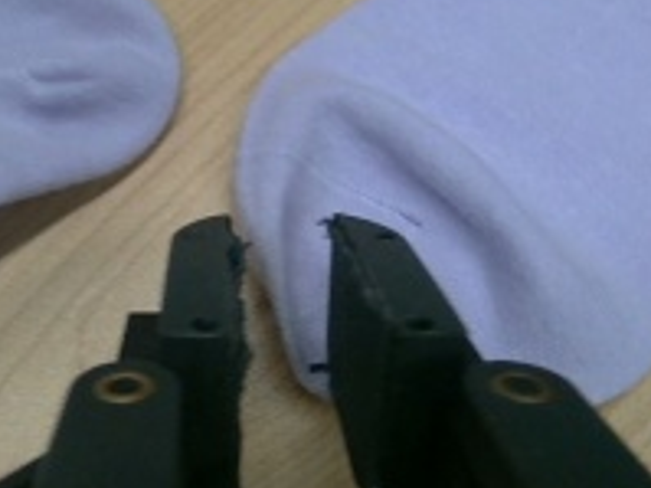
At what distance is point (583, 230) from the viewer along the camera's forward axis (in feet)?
0.444

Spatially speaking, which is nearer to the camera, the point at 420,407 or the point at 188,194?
the point at 420,407

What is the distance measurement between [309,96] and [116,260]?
43 millimetres

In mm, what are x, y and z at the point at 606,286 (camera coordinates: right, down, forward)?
(48, 7, 132)

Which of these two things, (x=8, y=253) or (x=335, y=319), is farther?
(x=8, y=253)

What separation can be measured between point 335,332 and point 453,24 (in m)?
0.075

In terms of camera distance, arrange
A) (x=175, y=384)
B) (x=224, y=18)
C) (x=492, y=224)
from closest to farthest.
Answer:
1. (x=175, y=384)
2. (x=492, y=224)
3. (x=224, y=18)

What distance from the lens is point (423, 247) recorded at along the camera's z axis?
110mm

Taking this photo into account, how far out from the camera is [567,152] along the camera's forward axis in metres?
0.140

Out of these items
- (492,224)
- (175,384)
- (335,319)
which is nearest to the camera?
(175,384)

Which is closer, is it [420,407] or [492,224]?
[420,407]

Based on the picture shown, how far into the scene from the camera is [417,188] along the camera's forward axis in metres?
0.112

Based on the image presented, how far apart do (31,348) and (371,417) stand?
6.3 centimetres

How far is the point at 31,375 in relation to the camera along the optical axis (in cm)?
11.0

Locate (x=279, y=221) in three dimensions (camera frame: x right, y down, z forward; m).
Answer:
(-0.007, -0.003, 0.102)

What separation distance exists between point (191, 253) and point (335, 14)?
7.8cm

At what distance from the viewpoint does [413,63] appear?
0.424 feet

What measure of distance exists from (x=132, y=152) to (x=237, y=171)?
0.020 m

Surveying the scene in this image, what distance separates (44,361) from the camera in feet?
0.365

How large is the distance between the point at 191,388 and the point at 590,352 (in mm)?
80

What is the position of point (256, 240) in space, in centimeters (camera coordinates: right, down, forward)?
(-1.0, 0.0, 10.3)

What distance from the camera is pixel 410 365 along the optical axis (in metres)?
0.074

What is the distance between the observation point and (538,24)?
145mm
